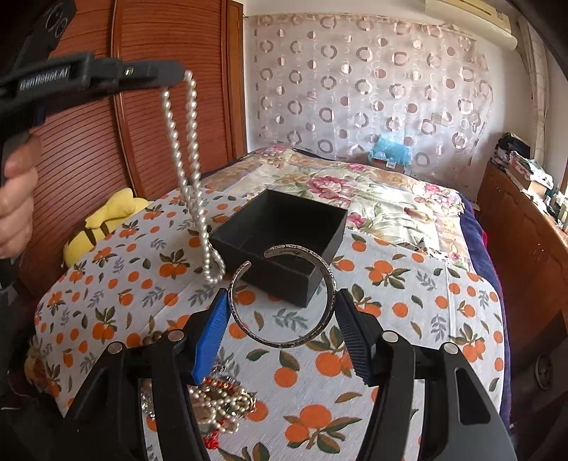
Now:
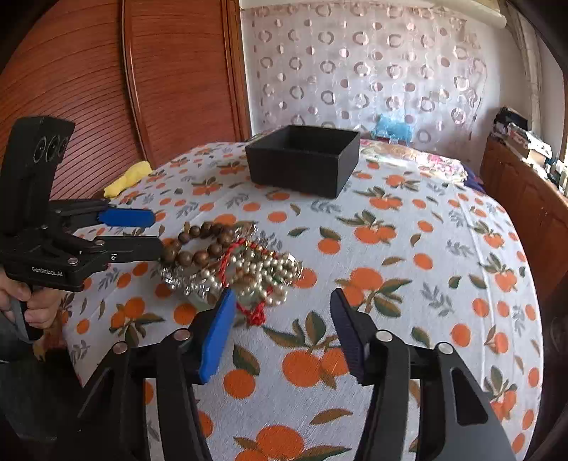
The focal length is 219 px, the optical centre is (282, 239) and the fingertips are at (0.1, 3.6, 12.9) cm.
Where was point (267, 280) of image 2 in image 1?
[221, 413]
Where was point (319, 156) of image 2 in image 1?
[289, 271]
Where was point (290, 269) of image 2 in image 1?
[242, 404]
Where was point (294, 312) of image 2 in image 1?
[243, 441]
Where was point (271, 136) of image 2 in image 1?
[245, 208]
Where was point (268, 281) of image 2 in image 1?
[221, 414]
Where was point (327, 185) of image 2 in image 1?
[296, 298]
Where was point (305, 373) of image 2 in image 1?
out of view
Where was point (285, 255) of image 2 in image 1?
[239, 389]
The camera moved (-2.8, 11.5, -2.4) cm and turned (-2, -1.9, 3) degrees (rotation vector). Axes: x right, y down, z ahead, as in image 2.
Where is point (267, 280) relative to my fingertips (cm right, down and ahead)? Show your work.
Same point in image 1: (221, 413)
Lens distortion: too large to triangulate
Depth ≈ 16.8 cm
Right of the camera = (x - centre x) * depth / focal length = (267 - 282) * 16.8 / 219 = -1.2 cm
Down from the camera = (y - centre y) * depth / focal length = (280 - 239) * 16.8 / 219 = 3.1 cm
Offset = (right, down, depth) - fingertips = (-1.2, 3.1, 16.8) - (0.1, 3.6, 12.9) = (-1.3, -0.5, 3.9) cm
Is that point where the fingertips would close? no
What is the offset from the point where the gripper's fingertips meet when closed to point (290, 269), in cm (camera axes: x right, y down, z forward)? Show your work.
Same point in image 1: (242, 404)
Lens distortion: too large to triangulate
Depth ≈ 17.7 cm
Right of the camera = (x - centre x) * depth / focal length = (290 - 282) * 17.7 / 219 = 0.6 cm
Down from the camera = (y - centre y) * depth / focal length = (269 - 239) * 17.7 / 219 = 2.4 cm
Offset = (right, down, depth) - fingertips = (0.6, 2.4, 17.7) - (0.1, 3.6, 12.9) = (0.5, -1.2, 4.8) cm
Is that point where the fingertips would close? no
